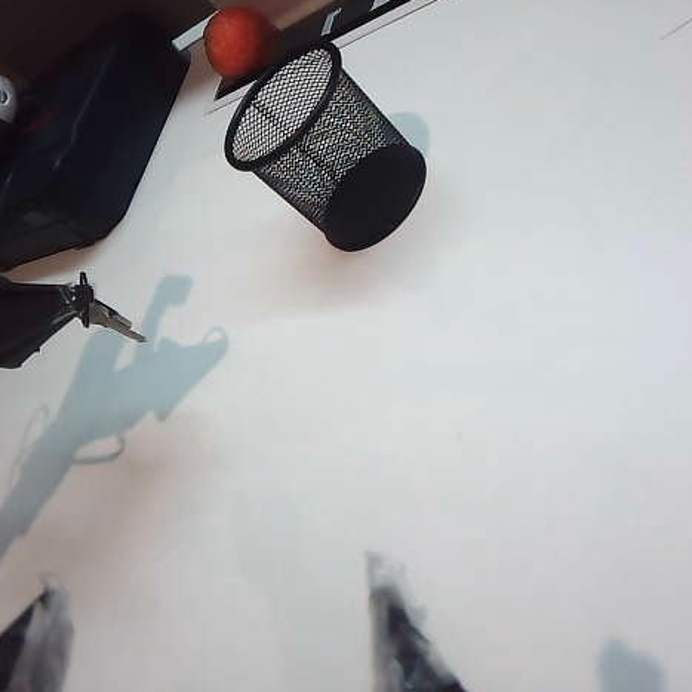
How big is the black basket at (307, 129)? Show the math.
Physical span ≈ 12.8 cm
Edge pixels: (261, 78), (386, 234)
Span in the image = √((386 − 261)² + (234 − 78)²) = 200 px
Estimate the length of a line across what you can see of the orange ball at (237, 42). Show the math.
Physical span ≈ 7.3 cm
Edge pixels: (205, 42), (276, 42)
Span in the image = 276 − 205 = 71 px
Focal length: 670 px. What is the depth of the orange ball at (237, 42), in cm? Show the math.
Distance from the camera = focal length × physical span ÷ span in the image = 670 × 7.3 ÷ 71 = 68.9 cm
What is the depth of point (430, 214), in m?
0.416
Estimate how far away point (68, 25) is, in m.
0.869
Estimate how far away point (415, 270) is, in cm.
40.1
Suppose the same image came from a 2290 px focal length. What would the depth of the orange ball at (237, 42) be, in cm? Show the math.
Distance from the camera = focal length × physical span ÷ span in the image = 2290 × 7.3 ÷ 71 = 235.5 cm
